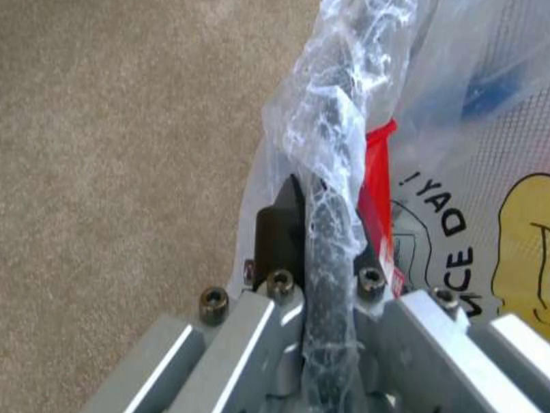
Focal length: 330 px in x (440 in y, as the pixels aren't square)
Operator: Pixel <1, 326> from pixel <318, 304>, distance in inches? Tell me briefly.
Robot: Approximately 17.8 inches.
Operator: Is the camera closer to pixel <420, 150> than to pixel <48, 9>? Answer yes or no.
Robot: yes
Operator: How far is pixel <1, 326> from where the picture was taken in inches? Tell me briefly.
Robot: 15.3 inches from the camera.
Operator: What depth does the camera see pixel <26, 55> at in inches? Answer in a sentence.
Robot: I'd estimate 20.2 inches.
Operator: closer to camera: pixel <355, 252> or pixel <190, 261>? Answer in a sentence.
Robot: The nearer one is pixel <355, 252>.
